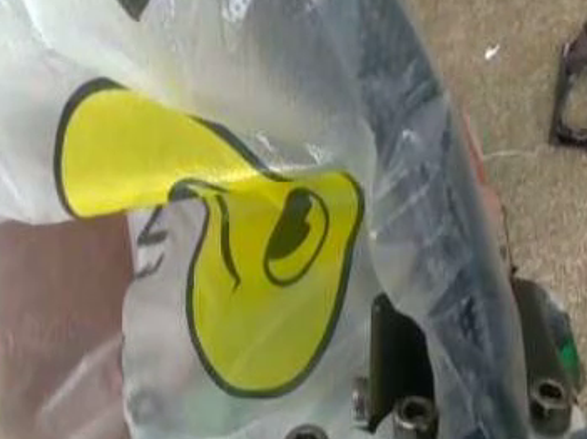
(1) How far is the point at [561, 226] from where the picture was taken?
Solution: 32.8 cm, roughly.
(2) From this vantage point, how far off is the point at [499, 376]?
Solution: Estimated at 8.6 cm.
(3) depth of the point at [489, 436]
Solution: Estimated at 8.4 cm.
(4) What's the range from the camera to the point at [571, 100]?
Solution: About 33.1 cm.
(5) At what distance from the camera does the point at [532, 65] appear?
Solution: Close to 34.8 cm.
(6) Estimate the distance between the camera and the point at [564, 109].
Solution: Looks like 33.3 cm.
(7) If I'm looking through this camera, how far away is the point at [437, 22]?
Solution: Roughly 39.1 cm.
